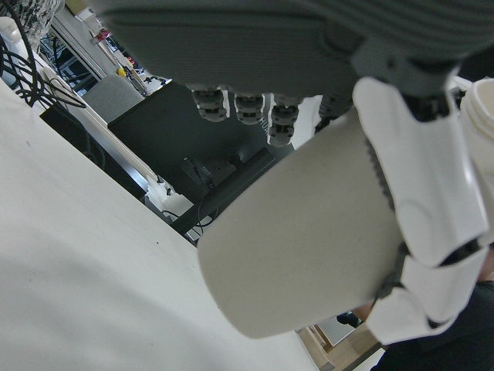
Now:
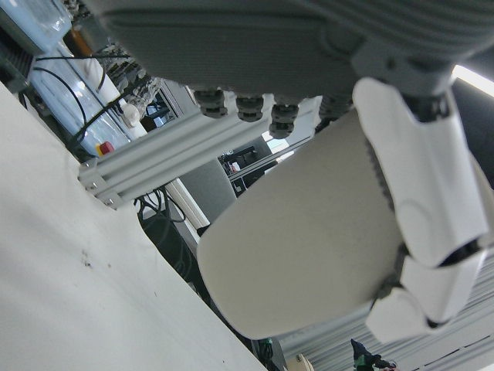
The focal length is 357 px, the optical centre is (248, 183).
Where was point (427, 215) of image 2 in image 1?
on the gripper
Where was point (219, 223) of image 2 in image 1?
moved
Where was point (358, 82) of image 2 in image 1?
on the gripper
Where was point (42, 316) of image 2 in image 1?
out of view
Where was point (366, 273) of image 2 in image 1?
moved
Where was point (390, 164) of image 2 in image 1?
on the gripper
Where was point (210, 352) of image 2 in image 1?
[135, 229]
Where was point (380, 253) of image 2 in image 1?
moved
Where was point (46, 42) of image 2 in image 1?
out of view
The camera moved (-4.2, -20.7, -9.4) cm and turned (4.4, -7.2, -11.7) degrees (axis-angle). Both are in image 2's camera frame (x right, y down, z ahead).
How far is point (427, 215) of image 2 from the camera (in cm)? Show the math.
In image 1: it moves with the camera, so can't triangulate
Estimated depth ≈ 7.9 cm
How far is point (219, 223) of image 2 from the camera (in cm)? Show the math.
In image 1: it moved, so can't triangulate
Estimated depth ≈ 13.8 cm
